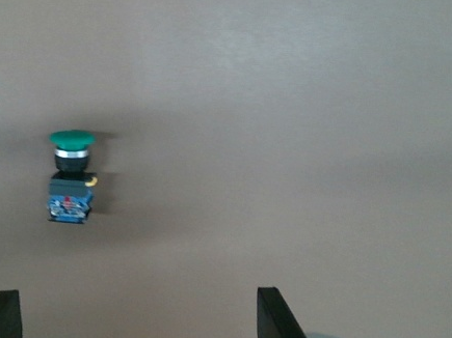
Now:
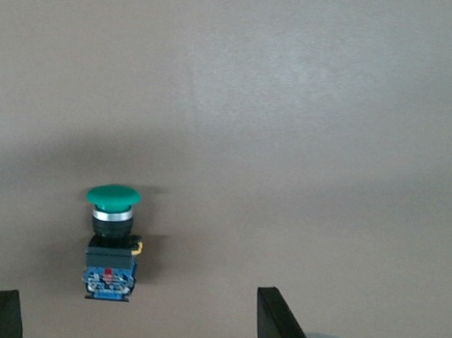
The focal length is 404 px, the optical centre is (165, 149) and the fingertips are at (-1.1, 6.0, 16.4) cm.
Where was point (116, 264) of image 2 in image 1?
[74, 193]
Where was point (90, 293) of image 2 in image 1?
[53, 217]
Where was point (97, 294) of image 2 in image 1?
[58, 218]
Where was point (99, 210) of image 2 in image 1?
[59, 149]
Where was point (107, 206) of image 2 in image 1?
[66, 146]
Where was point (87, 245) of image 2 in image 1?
[51, 178]
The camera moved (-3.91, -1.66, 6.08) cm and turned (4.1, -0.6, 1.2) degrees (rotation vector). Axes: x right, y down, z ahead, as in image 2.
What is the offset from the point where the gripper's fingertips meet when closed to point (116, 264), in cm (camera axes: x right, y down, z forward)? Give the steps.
Same point in image 1: (74, 193)
Lens distortion: small
With the camera's turn undone = (74, 193) rotated by (-4.1, 0.6, -1.2) degrees = (79, 224)
Parallax in y = 224 − 264 = -40 px
Pixels from centre = 224 − 149 = 75 px
Depth = (focal length × move down − pixels from centre × move ahead) / parallax = (404 × (-1.66) − 75 × 6.08) / (-40) = (-670.64 − 456) / (-40) = -1126.64 / (-40) = 28.2 cm
Right of the camera = (x − centre x) × depth / focal length = (116 − 165) × 28.2 / 404 = -3.4 cm
Down from the camera = (y − centre y) × depth / focal length = (264 − 149) × 28.2 / 404 = 8.0 cm
From the fingertips = (right, down, depth) − fingertips = (-3.4, 8.0, 28.2) − (-1.1, 6.0, 16.4) = (-2.3, 2.0, 11.8) cm
Would the fingertips close on that exact spot? no
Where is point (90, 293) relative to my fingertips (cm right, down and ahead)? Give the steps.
Same point in image 1: (53, 217)
Lens distortion: small
With the camera's turn undone = (53, 217) rotated by (-4.1, 0.6, -1.2) degrees = (58, 249)
Parallax in y = 249 − 293 = -44 px
Pixels from centre = 249 − 149 = 100 px
Depth = (focal length × move down − pixels from centre × move ahead) / parallax = (404 × (-1.66) − 100 × 6.08) / (-44) = (-670.64 − 608) / (-44) = -1278.64 / (-44) = 29.1 cm
Right of the camera = (x − centre x) × depth / focal length = (90 − 165) × 29.1 / 404 = -5.4 cm
Down from the camera = (y − centre y) × depth / focal length = (293 − 149) × 29.1 / 404 = 10.4 cm
From the fingertips = (right, down, depth) − fingertips = (-5.4, 10.4, 29.1) − (-1.1, 6.0, 16.4) = (-4.3, 4.4, 12.7) cm
Would the fingertips close on that exact spot? no
